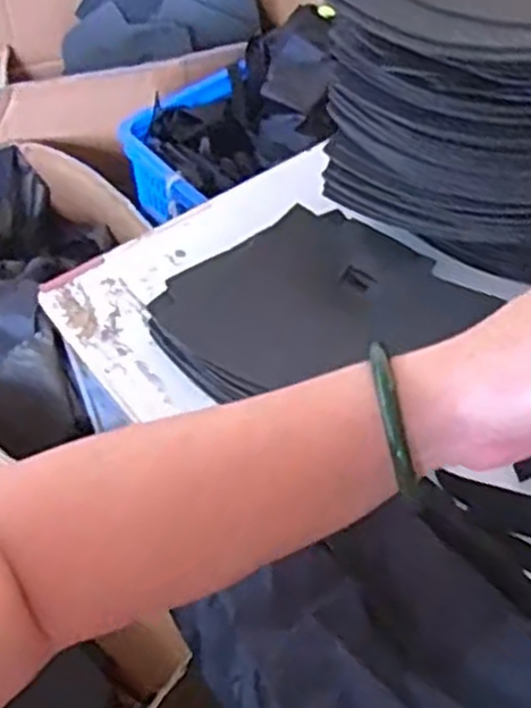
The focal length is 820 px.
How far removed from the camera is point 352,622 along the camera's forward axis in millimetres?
526

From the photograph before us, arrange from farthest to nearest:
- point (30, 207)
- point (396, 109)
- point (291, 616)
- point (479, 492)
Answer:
point (30, 207), point (396, 109), point (479, 492), point (291, 616)

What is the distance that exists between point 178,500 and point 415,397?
102mm

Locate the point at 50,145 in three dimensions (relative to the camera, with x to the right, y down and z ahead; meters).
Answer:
(-0.364, -0.349, 1.376)

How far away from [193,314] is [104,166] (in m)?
0.803

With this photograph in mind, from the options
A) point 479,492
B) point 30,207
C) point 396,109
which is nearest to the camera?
point 479,492

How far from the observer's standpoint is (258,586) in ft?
1.819

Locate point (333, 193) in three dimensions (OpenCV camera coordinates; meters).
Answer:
(0.060, -0.147, 0.770)

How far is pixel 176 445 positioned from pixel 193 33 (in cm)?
144.3

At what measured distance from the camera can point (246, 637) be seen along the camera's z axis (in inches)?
21.52

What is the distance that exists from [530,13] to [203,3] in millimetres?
1046

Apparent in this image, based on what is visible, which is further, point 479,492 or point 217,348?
point 217,348

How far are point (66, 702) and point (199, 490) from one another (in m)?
0.787

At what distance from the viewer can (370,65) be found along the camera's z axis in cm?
69.2

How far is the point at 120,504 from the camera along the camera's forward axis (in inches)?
12.74

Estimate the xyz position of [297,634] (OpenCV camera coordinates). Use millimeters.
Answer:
(20, 179, 521)

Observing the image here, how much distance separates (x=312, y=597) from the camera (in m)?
0.539

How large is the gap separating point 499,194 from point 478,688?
371mm

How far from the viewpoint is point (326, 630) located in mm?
520

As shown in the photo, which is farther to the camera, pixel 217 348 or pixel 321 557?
pixel 217 348

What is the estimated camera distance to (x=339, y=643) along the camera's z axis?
20.23 inches

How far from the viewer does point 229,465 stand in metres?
0.331
